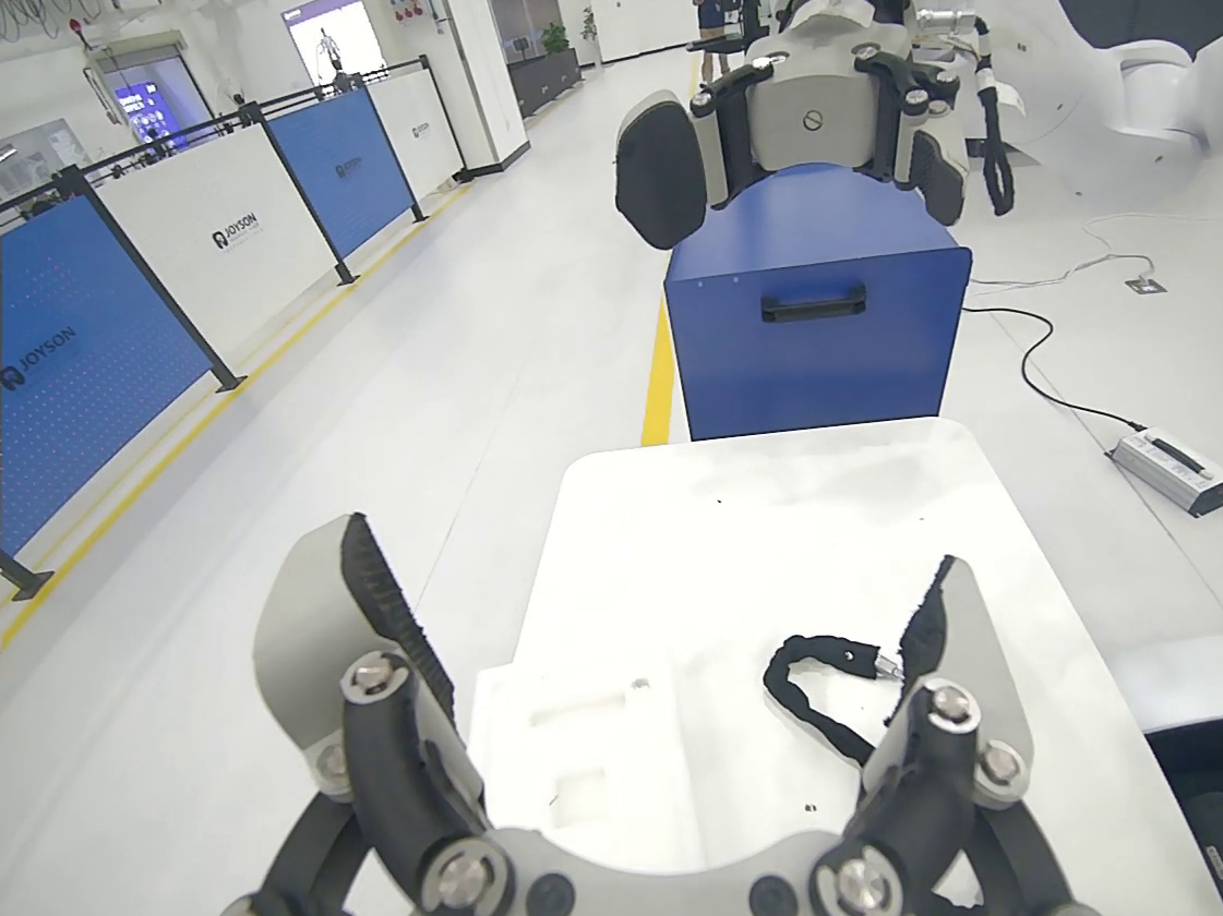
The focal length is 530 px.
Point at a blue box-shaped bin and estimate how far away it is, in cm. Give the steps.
Location: (816, 298)
Edges: (669, 311), (968, 280)
Apparent size = sqrt((968 - 669)^2 + (311 - 280)^2) = 301 px
Actual size ≈ 40.2 cm
Depth = focal length * actual size / apparent size = 530 * 40.2 / 301 = 70.8 cm
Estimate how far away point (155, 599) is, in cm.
169.6
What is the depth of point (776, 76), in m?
0.218
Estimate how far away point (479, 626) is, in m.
1.406
